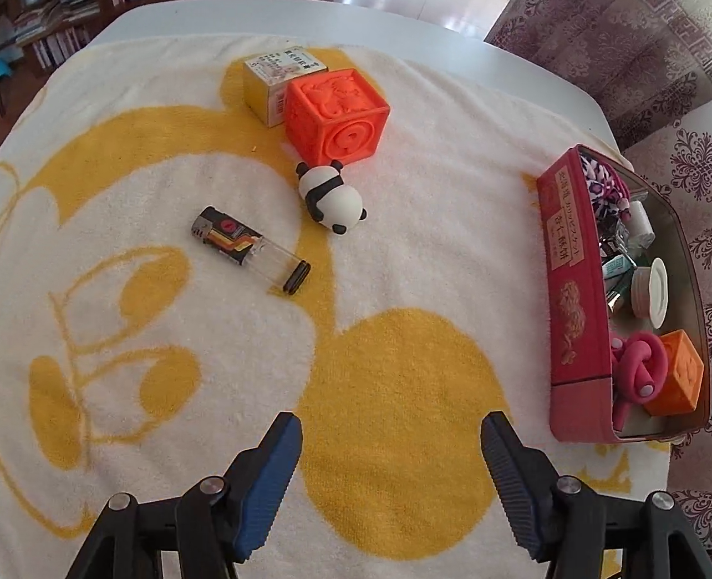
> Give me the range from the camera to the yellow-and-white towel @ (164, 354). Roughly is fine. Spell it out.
eighteen centimetres
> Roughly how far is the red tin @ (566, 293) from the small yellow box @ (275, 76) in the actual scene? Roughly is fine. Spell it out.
twenty-six centimetres
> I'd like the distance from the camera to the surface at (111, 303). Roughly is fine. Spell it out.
eighteen centimetres
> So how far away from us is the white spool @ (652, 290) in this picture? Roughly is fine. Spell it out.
twenty-two centimetres
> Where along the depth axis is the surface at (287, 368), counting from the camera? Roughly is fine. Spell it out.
nineteen centimetres
